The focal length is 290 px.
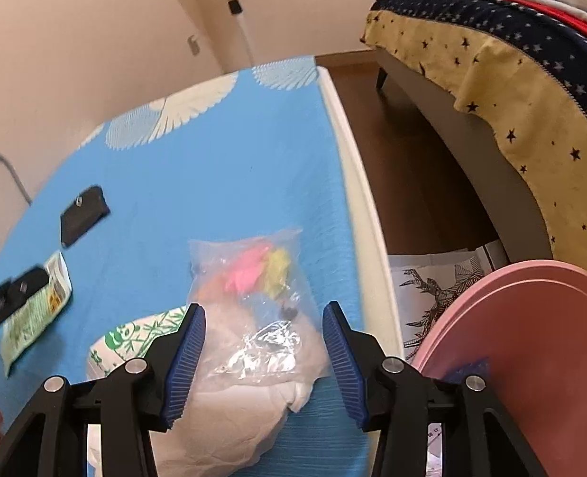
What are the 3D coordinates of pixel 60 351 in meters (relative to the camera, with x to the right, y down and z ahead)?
(-0.170, 0.085, 0.153)

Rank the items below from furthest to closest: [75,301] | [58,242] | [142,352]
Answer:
[58,242] > [75,301] > [142,352]

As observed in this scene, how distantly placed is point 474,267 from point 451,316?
0.36 meters

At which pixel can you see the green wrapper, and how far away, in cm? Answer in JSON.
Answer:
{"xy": [35, 313], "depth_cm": 18.0}

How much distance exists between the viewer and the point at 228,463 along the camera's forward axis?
0.08m

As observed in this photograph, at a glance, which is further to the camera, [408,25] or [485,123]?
[408,25]

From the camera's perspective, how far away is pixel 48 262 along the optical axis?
0.735 ft

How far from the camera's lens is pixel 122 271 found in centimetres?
19.4

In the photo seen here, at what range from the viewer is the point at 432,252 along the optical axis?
1.736 feet

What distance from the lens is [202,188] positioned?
0.24m

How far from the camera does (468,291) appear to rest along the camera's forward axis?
6.45 inches

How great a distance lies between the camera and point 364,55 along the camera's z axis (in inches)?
48.50

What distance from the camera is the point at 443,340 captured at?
166 mm

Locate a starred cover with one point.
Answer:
(548, 86)

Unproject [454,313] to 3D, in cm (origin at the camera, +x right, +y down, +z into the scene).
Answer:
(10.1, 4.5, 15.8)

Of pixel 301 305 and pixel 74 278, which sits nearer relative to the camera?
pixel 301 305

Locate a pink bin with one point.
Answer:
(548, 384)

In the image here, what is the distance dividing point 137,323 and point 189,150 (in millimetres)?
219

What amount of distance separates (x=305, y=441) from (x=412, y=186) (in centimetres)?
67.0

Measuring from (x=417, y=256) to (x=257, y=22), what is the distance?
1.27 metres

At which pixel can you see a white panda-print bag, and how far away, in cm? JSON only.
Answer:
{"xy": [225, 422], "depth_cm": 9.5}
